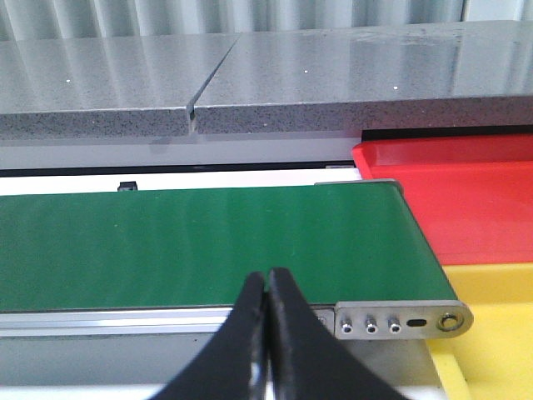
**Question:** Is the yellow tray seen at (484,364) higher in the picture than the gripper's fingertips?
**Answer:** no

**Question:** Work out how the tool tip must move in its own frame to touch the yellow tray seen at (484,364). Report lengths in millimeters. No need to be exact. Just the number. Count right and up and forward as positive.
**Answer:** (+148, -142, +129)

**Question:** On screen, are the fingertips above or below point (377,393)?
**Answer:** above

